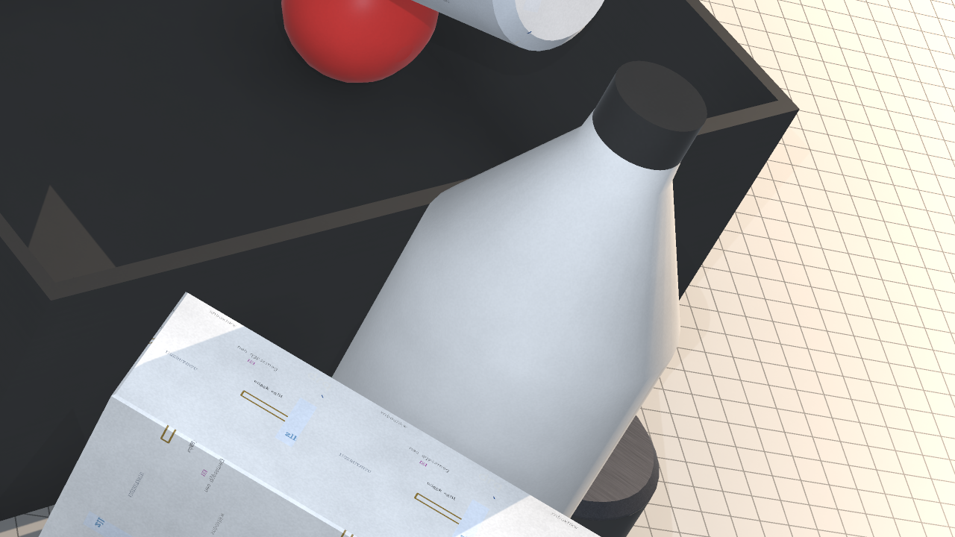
Seen from the camera, point 39,223 lies further off than the bottle seen at 541,295 by about 32.0 cm.
The real-world distance between point 39,223 and the bottle seen at 541,295 is approximately 37.0 cm.
Measured in 3D, the distance from point 658,391 to point 599,354 is 40.3 cm.
From the viewpoint of this photo, point 532,470 is 119.7 cm away.
The camera is separated from point 599,354 by 117.2 cm.
